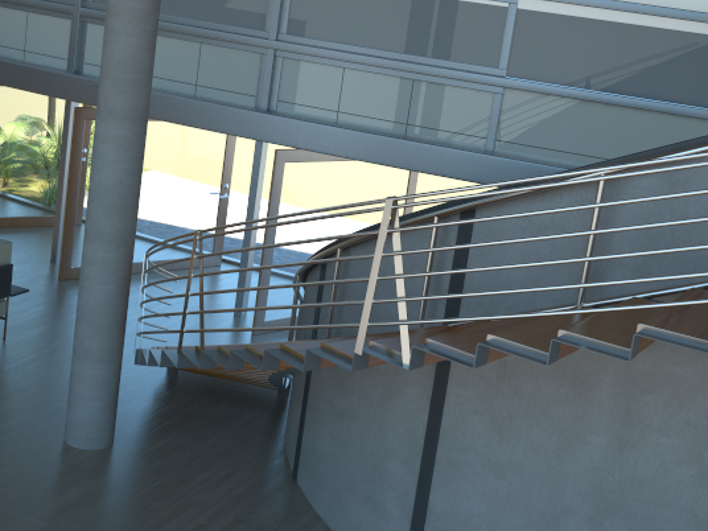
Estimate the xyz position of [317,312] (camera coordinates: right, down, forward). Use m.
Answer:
(-0.27, 0.34, 8.69)

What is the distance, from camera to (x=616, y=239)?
20.7 feet

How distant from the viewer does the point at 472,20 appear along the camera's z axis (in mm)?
11418

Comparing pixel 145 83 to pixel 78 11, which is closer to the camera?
pixel 145 83

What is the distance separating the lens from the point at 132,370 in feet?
35.3

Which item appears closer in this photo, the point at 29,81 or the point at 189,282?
the point at 189,282

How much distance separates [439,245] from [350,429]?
5.30 ft

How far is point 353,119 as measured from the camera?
12008mm

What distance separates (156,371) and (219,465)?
1996 millimetres

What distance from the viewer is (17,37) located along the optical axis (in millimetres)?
13658

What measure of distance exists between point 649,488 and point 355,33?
6682 mm

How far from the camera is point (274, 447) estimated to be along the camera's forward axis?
9.56 m

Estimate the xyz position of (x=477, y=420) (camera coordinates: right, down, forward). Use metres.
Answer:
(0.73, 0.92, 7.03)

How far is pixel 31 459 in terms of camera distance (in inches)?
343

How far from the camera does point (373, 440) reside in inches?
308

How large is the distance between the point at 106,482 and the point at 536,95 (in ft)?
18.3

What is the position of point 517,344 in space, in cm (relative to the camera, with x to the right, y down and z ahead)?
(75, 36, 540)

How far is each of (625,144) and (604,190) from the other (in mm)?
5239

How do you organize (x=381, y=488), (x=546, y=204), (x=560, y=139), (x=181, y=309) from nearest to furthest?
1. (x=546, y=204)
2. (x=381, y=488)
3. (x=560, y=139)
4. (x=181, y=309)

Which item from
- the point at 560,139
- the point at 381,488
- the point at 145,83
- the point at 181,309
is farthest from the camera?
the point at 181,309

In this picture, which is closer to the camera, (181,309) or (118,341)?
(118,341)

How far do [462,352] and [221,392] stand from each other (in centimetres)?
530

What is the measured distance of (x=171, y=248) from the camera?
46.4 feet
